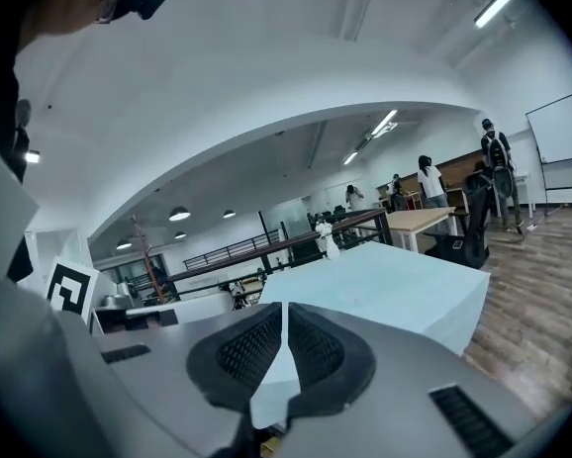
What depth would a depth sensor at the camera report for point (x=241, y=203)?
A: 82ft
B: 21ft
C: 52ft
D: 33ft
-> B: 21ft
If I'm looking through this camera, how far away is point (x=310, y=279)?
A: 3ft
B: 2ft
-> A: 3ft
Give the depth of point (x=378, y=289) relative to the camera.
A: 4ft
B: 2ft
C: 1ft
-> B: 2ft
